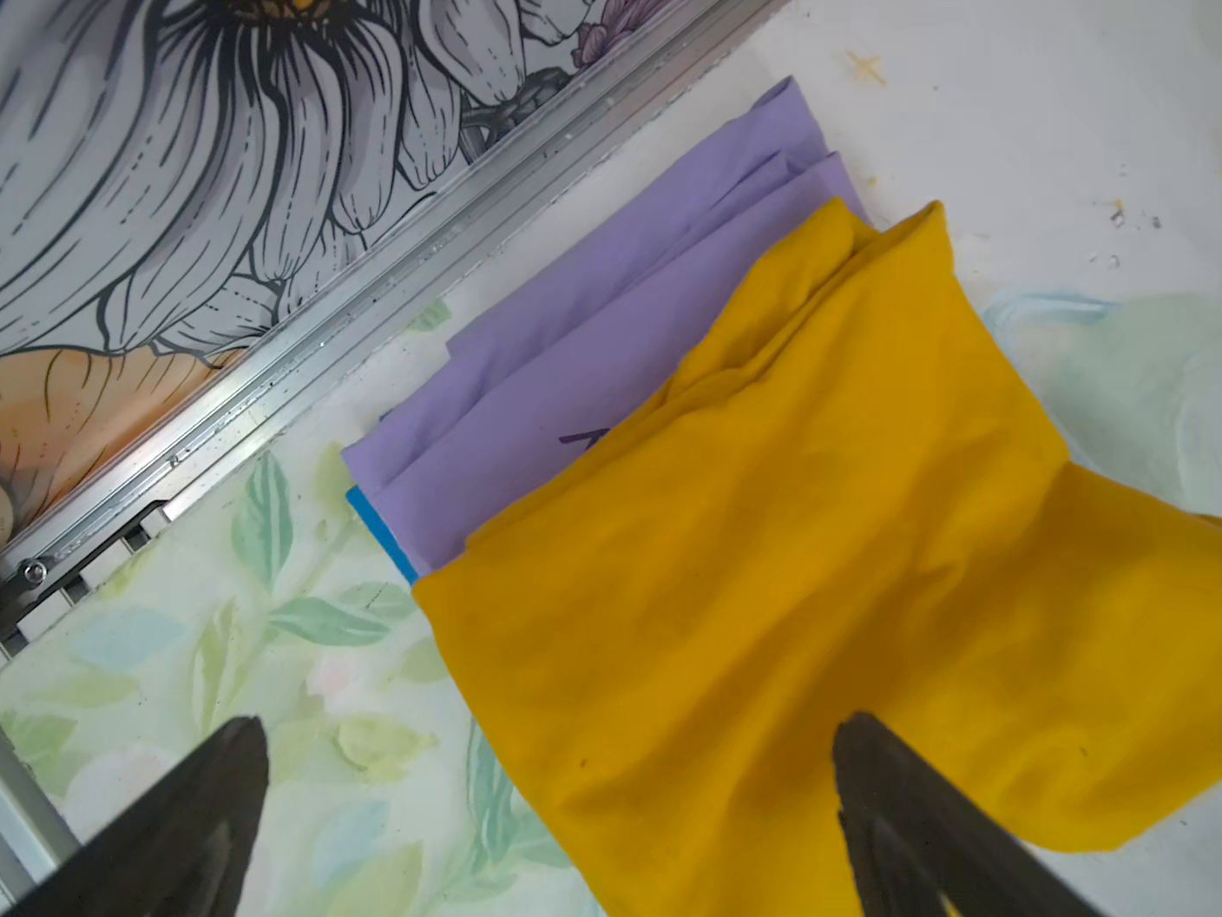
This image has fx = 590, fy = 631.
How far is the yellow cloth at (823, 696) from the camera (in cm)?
18.5
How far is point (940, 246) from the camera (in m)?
0.201
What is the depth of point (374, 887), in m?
0.224
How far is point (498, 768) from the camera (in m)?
0.232
